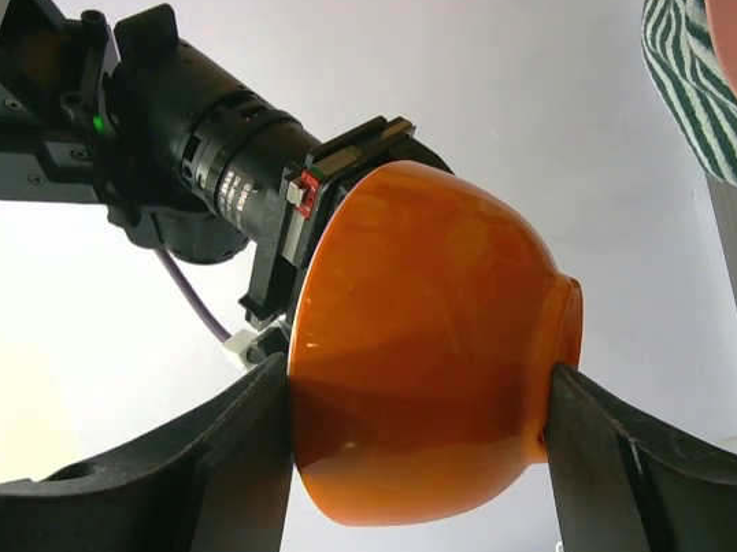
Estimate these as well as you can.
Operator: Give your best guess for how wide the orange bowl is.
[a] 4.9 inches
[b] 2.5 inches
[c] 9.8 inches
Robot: [b] 2.5 inches
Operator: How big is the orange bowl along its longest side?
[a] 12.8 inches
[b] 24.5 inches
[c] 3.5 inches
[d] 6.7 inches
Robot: [c] 3.5 inches
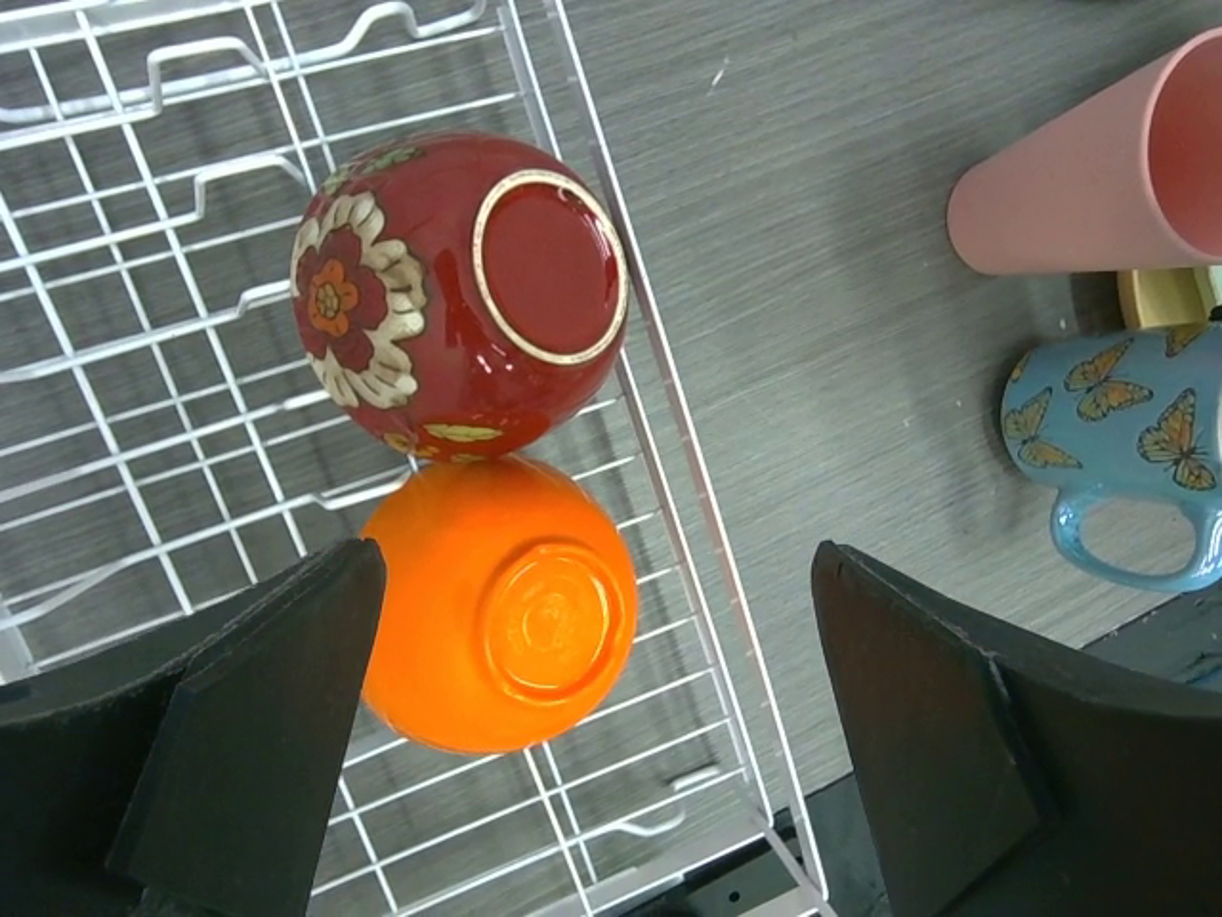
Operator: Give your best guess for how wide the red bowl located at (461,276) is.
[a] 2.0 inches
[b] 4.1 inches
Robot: [b] 4.1 inches
